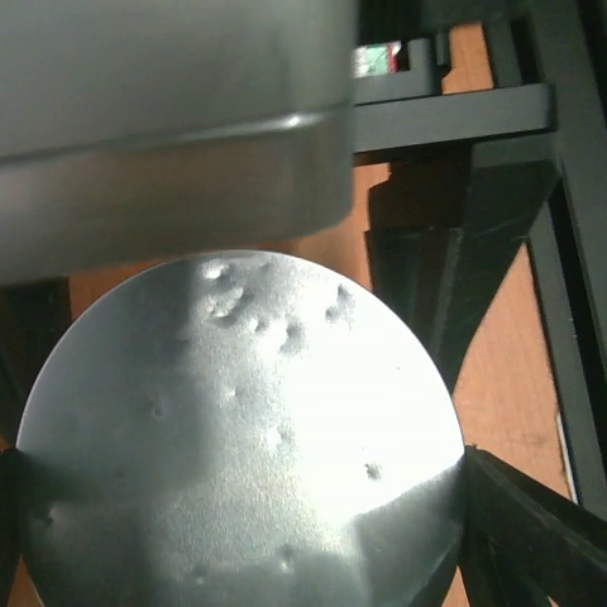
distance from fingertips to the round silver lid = 0.5 in
